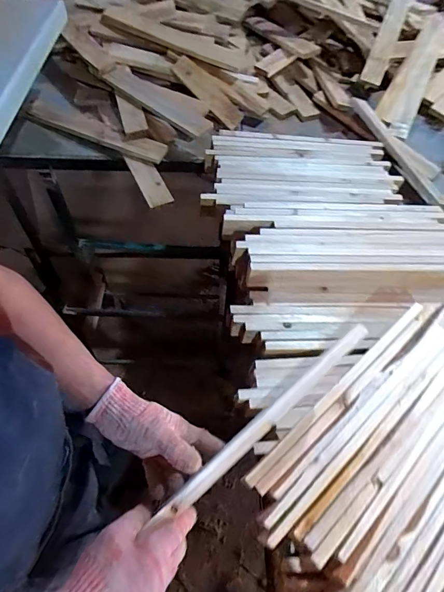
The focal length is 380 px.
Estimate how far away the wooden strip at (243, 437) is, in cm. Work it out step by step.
Opposite edges: (154, 524), (364, 326)
Actual size ≈ 37.6 cm
Size in the image = √((364 − 154)² + (524 − 326)²) = 289 px
Distance from the camera = focal length × actual size ÷ size in the image = 380 × 37.6 ÷ 289 = 49.4 cm
